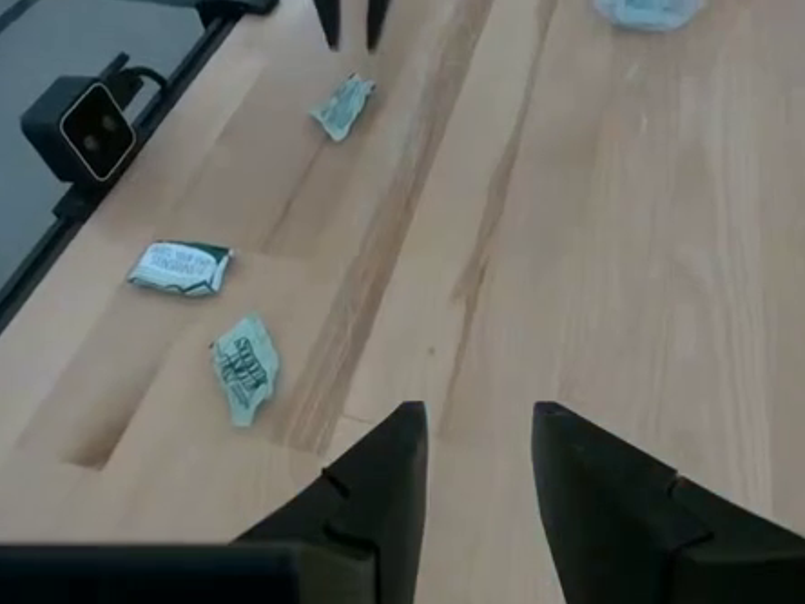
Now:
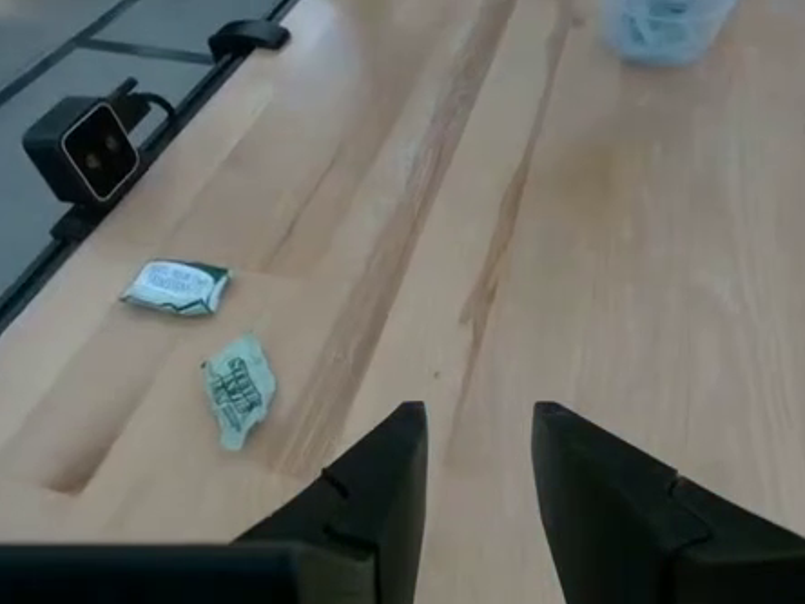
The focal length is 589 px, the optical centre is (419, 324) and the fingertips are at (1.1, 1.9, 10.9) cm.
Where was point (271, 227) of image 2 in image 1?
[268, 206]
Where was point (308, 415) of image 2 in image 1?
[311, 391]
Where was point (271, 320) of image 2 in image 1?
[272, 300]
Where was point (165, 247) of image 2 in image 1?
[167, 227]
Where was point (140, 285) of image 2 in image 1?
[145, 267]
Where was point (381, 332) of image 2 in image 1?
[377, 310]
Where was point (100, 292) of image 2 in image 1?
[107, 273]
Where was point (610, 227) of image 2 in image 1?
[596, 202]
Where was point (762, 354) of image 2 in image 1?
[736, 329]
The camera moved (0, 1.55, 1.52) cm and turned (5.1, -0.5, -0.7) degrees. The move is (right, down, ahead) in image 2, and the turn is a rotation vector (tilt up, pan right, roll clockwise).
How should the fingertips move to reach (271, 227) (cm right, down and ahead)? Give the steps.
Same point in image 1: (268, 206)
Lens distortion: small
Corrected for the turn = (268, 206) rotated by (-5.1, 0.5, 0.7) degrees = (277, 258)
Parallax in y = 258 - 227 = 31 px
Pixels from centre = 258 - 324 = -66 px
Depth = (focal length * move down - pixels from centre * move ahead) / parallax = (589 * 1.55 - (-66) * 1.52) / 31 = (912.95 - (-100.32)) / 31 = 1013.27 / 31 = 32.7 cm
Right of the camera = (x - centre x) * depth / focal length = (271 - 419) * 32.7 / 589 = -8.2 cm
Down from the camera = (y - centre y) * depth / focal length = (227 - 324) * 32.7 / 589 = -5.4 cm
Offset = (right, down, depth) - fingertips = (-8.2, -5.4, 32.7) - (1.1, 1.9, 10.9) = (-9.3, -7.3, 21.8) cm
Would the fingertips close on that exact spot? no
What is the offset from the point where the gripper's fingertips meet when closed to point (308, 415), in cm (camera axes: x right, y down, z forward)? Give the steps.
Same point in image 1: (311, 391)
Lens distortion: small
Corrected for the turn = (311, 391) rotated by (-5.1, 0.5, 0.7) degrees = (314, 443)
Parallax in y = 443 - 415 = 28 px
Pixels from centre = 443 - 324 = 119 px
Depth = (focal length * move down - pixels from centre * move ahead) / parallax = (589 * 1.55 - 119 * 1.52) / 28 = (912.95 - 180.88) / 28 = 732.07 / 28 = 26.1 cm
Right of the camera = (x - centre x) * depth / focal length = (308 - 419) * 26.1 / 589 = -4.9 cm
Down from the camera = (y - centre y) * depth / focal length = (415 - 324) * 26.1 / 589 = 4.0 cm
Offset = (right, down, depth) - fingertips = (-4.9, 4.0, 26.1) - (1.1, 1.9, 10.9) = (-6.0, 2.1, 15.2) cm
Would the fingertips close on that exact spot? no
